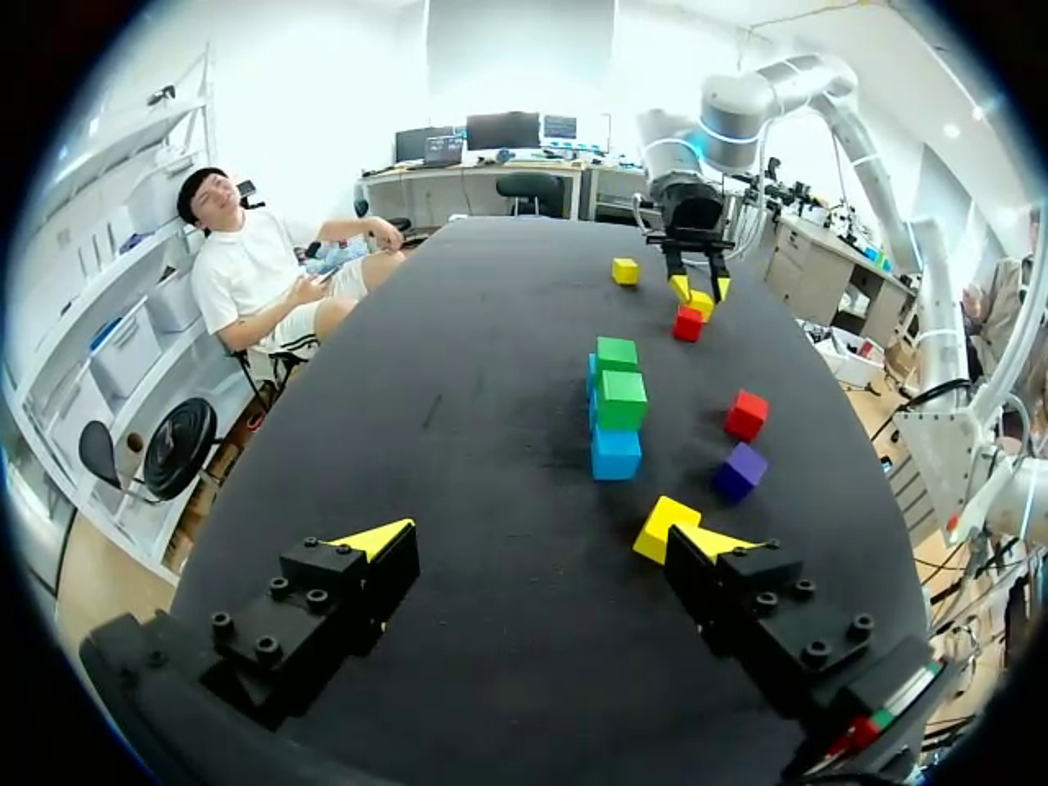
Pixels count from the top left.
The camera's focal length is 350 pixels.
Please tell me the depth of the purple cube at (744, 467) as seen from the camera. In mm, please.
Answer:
220 millimeters
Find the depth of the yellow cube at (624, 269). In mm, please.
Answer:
469 millimeters
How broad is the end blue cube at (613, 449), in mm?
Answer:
34 millimeters
